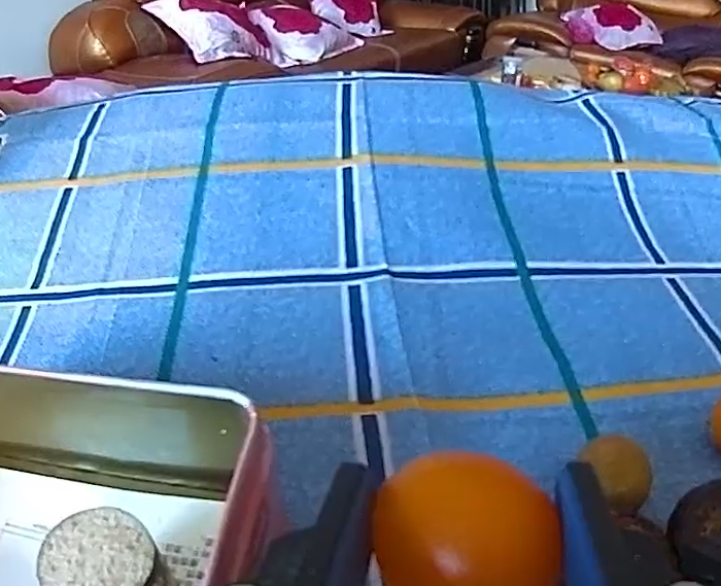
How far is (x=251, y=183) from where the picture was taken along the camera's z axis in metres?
0.322

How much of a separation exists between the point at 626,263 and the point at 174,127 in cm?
26.0

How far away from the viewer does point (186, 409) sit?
0.165m

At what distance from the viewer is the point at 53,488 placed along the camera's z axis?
188mm

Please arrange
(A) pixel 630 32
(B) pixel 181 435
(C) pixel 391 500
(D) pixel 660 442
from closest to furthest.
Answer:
(C) pixel 391 500
(B) pixel 181 435
(D) pixel 660 442
(A) pixel 630 32

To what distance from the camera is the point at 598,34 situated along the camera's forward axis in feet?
9.578

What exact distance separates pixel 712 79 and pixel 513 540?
10.717ft

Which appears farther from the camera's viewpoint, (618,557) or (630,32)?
(630,32)

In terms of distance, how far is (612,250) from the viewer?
0.986 feet

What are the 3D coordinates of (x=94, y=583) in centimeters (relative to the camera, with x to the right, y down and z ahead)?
(-6.6, 6.7, 13.0)

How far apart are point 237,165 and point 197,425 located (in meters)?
0.193

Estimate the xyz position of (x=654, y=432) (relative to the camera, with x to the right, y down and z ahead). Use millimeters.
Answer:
(106, 51, 207)

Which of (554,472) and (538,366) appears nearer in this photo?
(554,472)

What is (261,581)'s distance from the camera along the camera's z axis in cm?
8.6

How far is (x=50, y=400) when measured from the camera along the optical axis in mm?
175

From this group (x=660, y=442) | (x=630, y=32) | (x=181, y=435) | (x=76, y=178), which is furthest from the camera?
(x=630, y=32)

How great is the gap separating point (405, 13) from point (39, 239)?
128.81 inches

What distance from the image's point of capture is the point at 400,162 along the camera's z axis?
33.2 cm

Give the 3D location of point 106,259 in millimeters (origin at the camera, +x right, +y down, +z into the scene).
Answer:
(-125, -17, 291)

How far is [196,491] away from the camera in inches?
7.31

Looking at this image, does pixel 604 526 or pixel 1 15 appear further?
pixel 1 15

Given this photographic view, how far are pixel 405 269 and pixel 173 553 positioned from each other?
163 mm

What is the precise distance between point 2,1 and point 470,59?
2348mm
